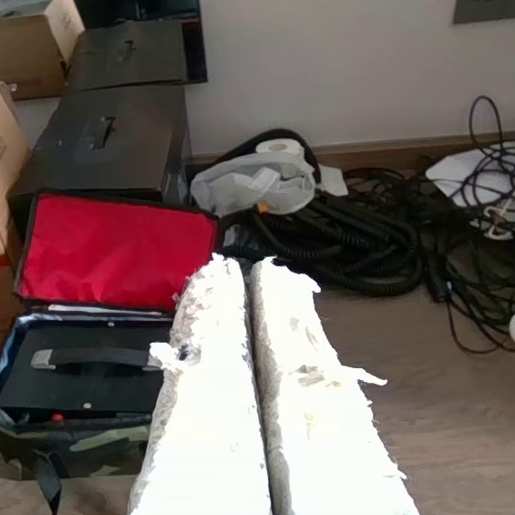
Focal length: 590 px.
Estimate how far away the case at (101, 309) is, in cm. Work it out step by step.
Physical size ≈ 42.0 cm
Endpoints: (57, 475), (131, 200)
Apparent size = sqrt((131 - 57)^2 + (475 - 200)^2) = 285 px
Depth = focal length * physical size / apparent size = 590 * 42.0 / 285 = 86.9 cm
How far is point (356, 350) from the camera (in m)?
0.963
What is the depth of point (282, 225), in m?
1.124
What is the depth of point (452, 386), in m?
0.892
